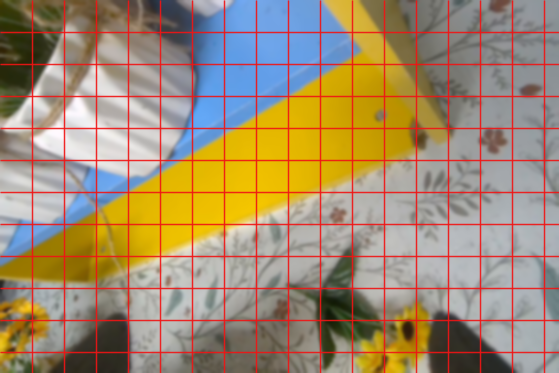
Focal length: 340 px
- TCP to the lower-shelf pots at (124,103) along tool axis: 0.11 m
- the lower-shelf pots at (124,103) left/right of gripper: Left
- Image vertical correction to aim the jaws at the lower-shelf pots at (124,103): Up
